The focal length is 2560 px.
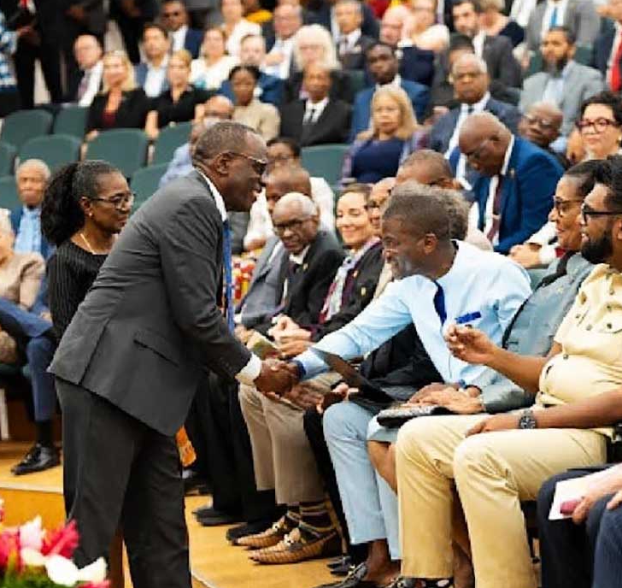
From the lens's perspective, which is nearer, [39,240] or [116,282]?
[116,282]

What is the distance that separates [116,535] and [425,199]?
1251 mm

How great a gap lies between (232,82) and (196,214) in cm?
868

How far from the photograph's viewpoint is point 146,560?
6.57 meters

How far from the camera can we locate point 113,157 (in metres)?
15.4

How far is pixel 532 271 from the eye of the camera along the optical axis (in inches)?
312

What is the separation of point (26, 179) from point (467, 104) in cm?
222

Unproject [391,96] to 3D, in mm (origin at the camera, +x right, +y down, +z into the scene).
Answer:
(390, -956, 12386)

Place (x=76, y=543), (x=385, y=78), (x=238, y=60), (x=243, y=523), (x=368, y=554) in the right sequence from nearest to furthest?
(x=76, y=543), (x=368, y=554), (x=243, y=523), (x=385, y=78), (x=238, y=60)

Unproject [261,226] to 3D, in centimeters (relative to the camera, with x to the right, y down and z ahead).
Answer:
(-22, -30, 1159)

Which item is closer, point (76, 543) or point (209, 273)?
point (76, 543)

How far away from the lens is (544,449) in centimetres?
602

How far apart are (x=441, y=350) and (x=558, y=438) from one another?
122 cm

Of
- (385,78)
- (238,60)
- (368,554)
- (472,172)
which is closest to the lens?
(368,554)

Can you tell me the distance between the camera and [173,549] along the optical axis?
658cm

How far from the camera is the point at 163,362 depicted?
6396mm

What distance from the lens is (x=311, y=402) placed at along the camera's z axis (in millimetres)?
8014

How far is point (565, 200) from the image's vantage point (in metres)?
6.89

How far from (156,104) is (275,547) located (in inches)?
336

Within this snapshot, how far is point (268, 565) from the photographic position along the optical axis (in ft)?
26.5

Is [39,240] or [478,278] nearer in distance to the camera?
[478,278]

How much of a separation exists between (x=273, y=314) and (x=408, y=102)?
330cm

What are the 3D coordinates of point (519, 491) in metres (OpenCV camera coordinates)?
(0.49, 0.47, 6.05)
